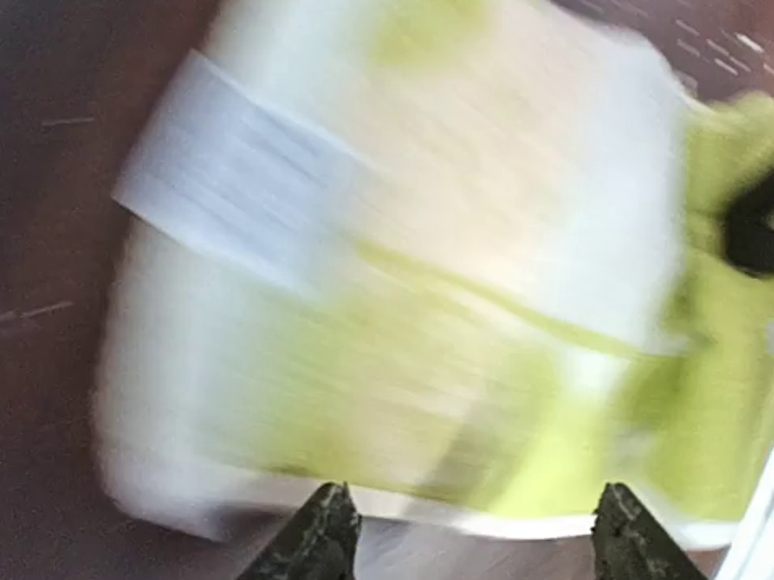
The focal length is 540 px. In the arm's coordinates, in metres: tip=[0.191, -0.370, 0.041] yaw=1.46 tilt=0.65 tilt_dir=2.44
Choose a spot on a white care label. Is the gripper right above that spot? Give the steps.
White care label: pixel (232, 177)
Going straight down, the gripper lands at: (419, 462)
Error right in the picture: about -0.045 m
Error up in the picture: about 0.066 m
Picture right, in the arm's axes = (cos(yaw), sin(yaw)) = (cos(1.46), sin(1.46)) = (0.111, 0.994)
Picture up, in the arm's axes = (-sin(yaw), cos(yaw)) = (-0.994, 0.111)
Move = error right * picture right + error up * picture up = -0.045 * (0.111, 0.994) + 0.066 * (-0.994, 0.111) = (-0.071, -0.037) m
New position = tip + move = (0.191, -0.370) + (-0.071, -0.037) = (0.120, -0.407) m
Length of the move = sqrt((-0.071)^2 + (-0.037)^2) = 0.080 m
Lined up (within 0.02 m)? 0.080 >= 0.02, so no
